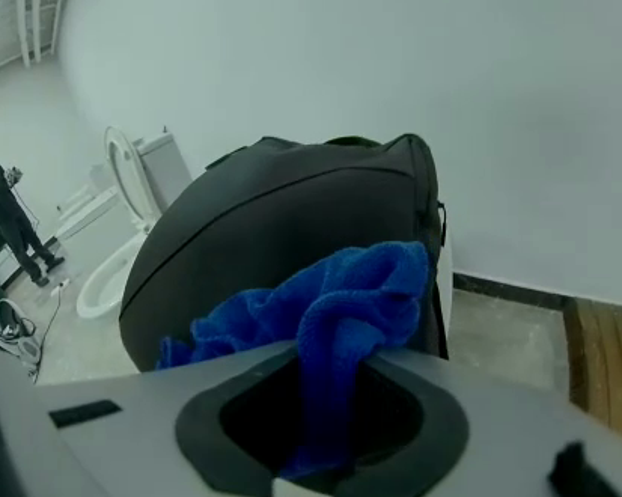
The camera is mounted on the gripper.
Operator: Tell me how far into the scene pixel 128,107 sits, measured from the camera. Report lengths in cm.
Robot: 125.5 centimetres
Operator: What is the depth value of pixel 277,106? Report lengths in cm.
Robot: 71.5 centimetres
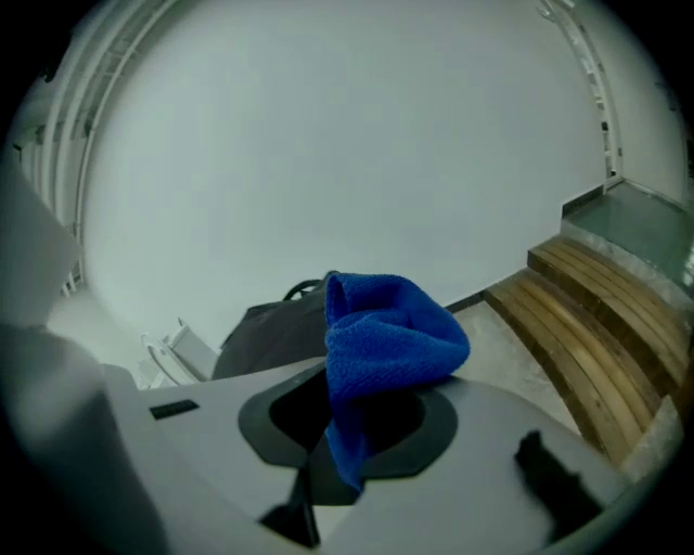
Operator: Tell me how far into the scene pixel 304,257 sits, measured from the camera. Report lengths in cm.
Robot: 70.7 centimetres
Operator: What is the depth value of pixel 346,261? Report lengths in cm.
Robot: 72.0 centimetres
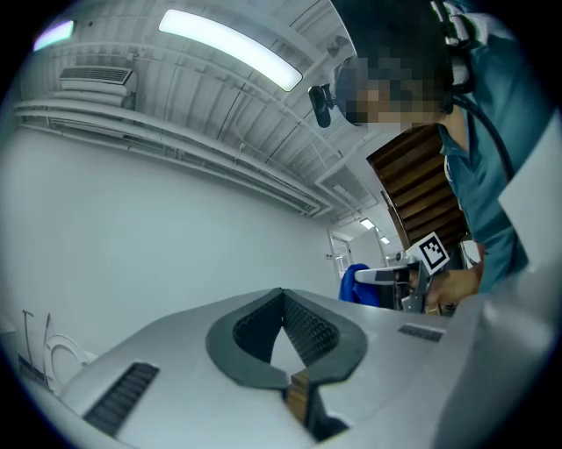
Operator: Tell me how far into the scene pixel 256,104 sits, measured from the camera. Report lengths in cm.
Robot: 110.0 centimetres
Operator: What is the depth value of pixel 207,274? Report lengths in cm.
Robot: 108.0 centimetres
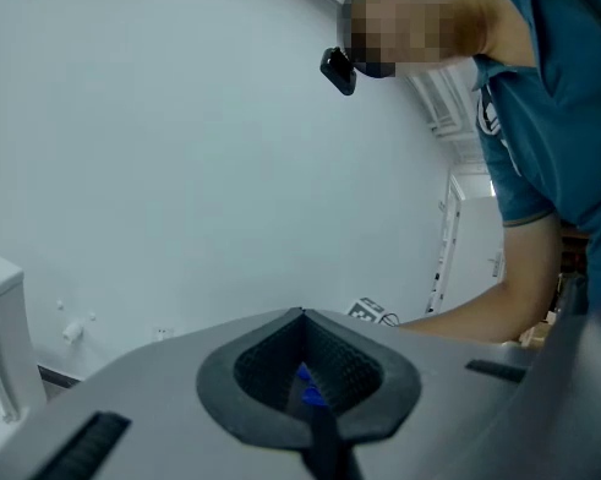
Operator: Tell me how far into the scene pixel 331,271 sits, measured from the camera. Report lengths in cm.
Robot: 103.1 centimetres
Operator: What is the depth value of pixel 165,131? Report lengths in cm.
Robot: 52.2 centimetres
